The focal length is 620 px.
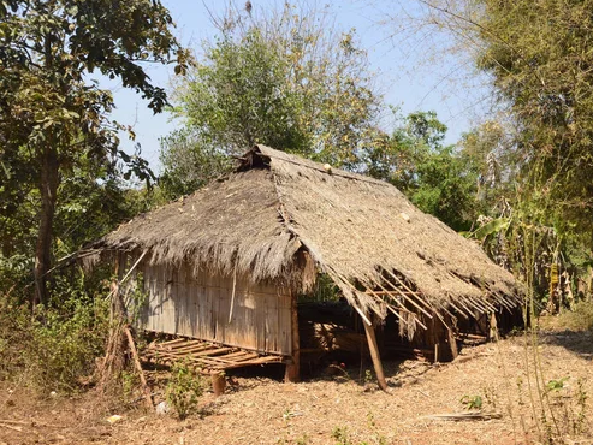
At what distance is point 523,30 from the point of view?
7999 millimetres

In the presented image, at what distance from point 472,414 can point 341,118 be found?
12.5 m

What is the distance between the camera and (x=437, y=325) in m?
9.29

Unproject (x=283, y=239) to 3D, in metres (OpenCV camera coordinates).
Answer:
(-0.16, 0.21, 7.33)

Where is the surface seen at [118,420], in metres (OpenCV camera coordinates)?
(-1.74, 1.93, 6.09)

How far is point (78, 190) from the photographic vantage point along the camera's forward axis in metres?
11.0

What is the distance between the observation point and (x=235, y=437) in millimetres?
5626

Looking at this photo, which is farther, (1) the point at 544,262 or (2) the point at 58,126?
(1) the point at 544,262

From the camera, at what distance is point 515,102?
8977 millimetres

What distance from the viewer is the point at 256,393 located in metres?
7.22

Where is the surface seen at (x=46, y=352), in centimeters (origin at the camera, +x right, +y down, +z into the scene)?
(-273, 143, 682)

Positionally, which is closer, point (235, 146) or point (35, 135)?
point (35, 135)

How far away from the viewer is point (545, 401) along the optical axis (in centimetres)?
614

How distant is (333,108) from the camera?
697 inches

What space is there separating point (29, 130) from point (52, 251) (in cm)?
262

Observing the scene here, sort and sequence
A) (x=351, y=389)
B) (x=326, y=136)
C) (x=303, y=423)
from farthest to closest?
(x=326, y=136) → (x=351, y=389) → (x=303, y=423)

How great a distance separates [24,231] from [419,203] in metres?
10.6

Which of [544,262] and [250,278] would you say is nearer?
[250,278]

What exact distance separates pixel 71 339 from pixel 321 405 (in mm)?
2837

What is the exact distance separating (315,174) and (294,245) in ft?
11.2

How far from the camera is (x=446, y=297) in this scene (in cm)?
822

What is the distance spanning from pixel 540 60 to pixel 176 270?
19.2 ft

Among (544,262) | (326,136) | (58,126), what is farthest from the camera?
(326,136)
